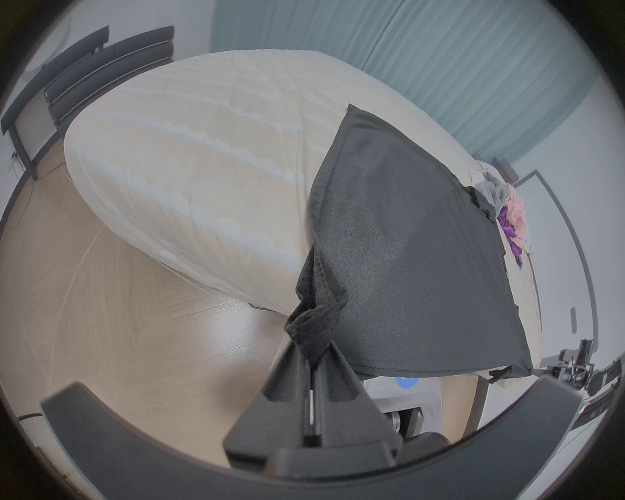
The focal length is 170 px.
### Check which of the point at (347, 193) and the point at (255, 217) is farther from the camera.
The point at (347, 193) lies farther out.

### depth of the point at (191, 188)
Roughly 12.4 centimeters from the viewpoint.

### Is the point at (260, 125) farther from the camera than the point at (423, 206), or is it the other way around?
The point at (423, 206) is the farther one.

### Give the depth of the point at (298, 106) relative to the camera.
Close to 21.9 centimeters.

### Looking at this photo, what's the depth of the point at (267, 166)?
15.5 centimeters, roughly.

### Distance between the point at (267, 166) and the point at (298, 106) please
Around 16.0 centimeters, point to point.

